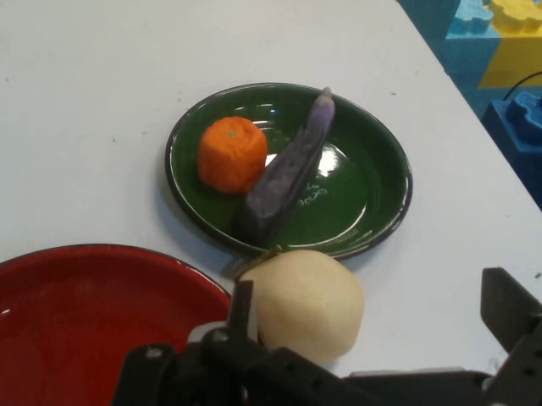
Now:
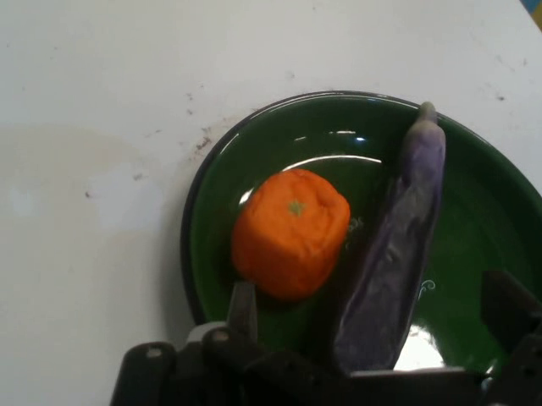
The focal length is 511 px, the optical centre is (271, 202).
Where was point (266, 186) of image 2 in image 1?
[215, 124]
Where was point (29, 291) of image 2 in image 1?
[78, 185]
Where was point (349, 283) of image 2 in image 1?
[262, 175]
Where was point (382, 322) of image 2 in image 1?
[277, 191]
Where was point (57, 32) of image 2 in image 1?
[98, 57]
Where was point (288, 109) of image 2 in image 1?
[238, 92]
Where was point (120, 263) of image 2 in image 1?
[131, 174]
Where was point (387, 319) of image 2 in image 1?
[281, 190]
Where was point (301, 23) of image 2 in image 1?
[258, 50]
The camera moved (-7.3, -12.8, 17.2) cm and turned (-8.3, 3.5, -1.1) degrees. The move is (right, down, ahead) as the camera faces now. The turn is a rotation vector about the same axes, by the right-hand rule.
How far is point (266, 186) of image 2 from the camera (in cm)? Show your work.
In image 1: (215, 124)
Lens distortion: small
Without the rotation = (215, 124) rotated by (8.3, -3.5, 1.1) degrees = (183, 43)
Shift in y = 43 - 186 = -143 px
Pixels from centre = 43 - 202 = -159 px
Depth = (focal length · move down - pixels from centre · move ahead) / shift = (511 · (-12.8) - (-159) · 17.2) / (-143) = (-6540.8 - (-2734.8)) / (-143) = -3806 / (-143) = 26.6 cm
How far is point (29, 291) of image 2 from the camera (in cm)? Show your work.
In image 1: (78, 185)
Lens distortion: small
Without the rotation = (78, 185) rotated by (8.3, -3.5, 1.1) degrees = (39, 104)
Shift in y = 104 - 291 = -187 px
Pixels from centre = 104 - 202 = -98 px
Depth = (focal length · move down - pixels from centre · move ahead) / shift = (511 · (-12.8) - (-98) · 17.2) / (-187) = (-6540.8 - (-1685.6)) / (-187) = -4855.2 / (-187) = 26.0 cm
